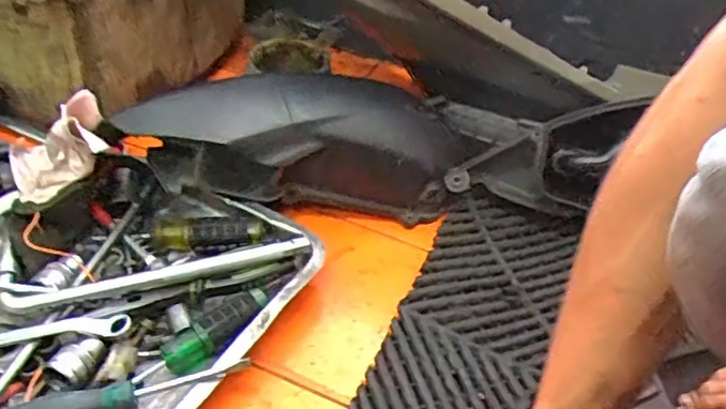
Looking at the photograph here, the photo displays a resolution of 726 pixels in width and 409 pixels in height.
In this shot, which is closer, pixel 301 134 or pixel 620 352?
pixel 620 352

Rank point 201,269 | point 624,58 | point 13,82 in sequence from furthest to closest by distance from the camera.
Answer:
point 624,58 > point 13,82 > point 201,269

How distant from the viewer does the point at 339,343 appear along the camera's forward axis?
1.873 feet

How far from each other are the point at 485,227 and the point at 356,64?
347mm

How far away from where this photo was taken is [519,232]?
2.247 feet

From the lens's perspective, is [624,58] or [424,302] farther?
[624,58]

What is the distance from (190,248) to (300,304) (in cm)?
11.6

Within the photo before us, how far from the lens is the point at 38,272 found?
562 mm

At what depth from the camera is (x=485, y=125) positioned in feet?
2.296

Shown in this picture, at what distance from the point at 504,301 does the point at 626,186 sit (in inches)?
12.64

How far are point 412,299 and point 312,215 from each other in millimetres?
137

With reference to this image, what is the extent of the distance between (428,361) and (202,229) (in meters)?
0.239

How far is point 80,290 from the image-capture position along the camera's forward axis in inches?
21.22

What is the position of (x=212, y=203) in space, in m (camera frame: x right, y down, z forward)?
(-0.145, -0.001, 0.635)

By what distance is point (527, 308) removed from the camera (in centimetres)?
61.7

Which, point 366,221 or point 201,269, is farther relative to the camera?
point 366,221

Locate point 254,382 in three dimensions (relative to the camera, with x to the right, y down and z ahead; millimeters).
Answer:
(-89, 145, 537)

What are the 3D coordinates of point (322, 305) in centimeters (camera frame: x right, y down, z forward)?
(-3.7, 9.2, 59.9)

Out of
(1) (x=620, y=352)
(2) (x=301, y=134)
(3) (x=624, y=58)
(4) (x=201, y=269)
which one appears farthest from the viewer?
(3) (x=624, y=58)

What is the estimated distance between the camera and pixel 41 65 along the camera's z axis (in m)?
0.693

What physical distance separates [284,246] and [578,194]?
297mm

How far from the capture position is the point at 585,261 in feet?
1.093

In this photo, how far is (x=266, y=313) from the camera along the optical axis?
0.538 meters
